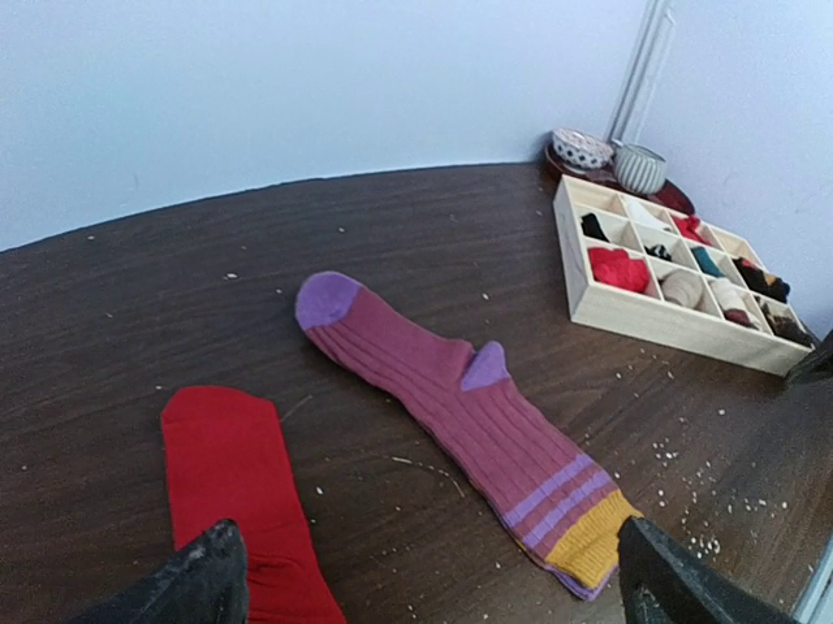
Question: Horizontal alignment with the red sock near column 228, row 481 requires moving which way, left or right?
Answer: left

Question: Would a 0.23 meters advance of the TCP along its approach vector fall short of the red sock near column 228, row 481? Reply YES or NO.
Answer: NO

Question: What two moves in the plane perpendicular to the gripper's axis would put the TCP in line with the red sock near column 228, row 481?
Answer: left 0.128 meters, then down 0.104 meters

